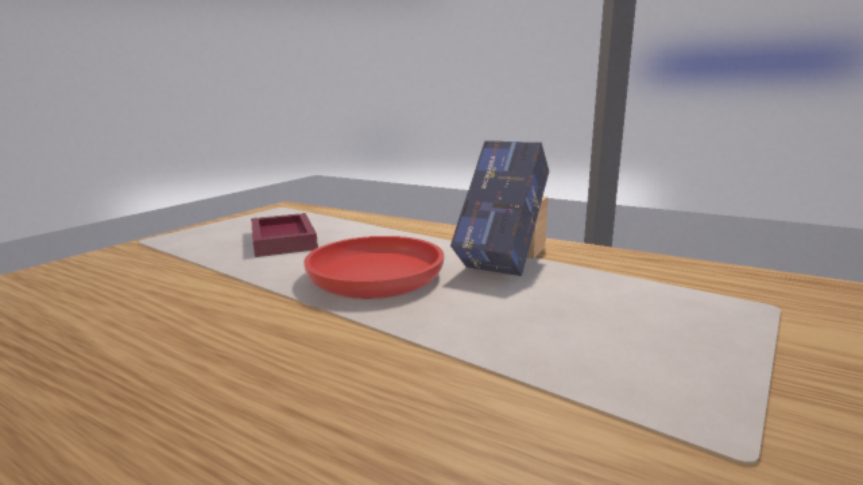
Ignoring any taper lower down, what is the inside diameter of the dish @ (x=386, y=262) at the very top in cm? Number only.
12
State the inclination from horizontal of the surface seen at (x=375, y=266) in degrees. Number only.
0
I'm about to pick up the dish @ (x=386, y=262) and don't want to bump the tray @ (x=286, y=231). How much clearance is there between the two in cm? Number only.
5
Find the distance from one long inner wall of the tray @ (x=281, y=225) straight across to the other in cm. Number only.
5
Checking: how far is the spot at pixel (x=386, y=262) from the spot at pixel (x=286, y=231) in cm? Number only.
16
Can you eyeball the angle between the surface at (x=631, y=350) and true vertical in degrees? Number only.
90
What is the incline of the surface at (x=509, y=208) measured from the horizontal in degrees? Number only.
47
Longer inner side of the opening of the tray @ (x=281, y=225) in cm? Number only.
9
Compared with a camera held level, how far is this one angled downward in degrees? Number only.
18
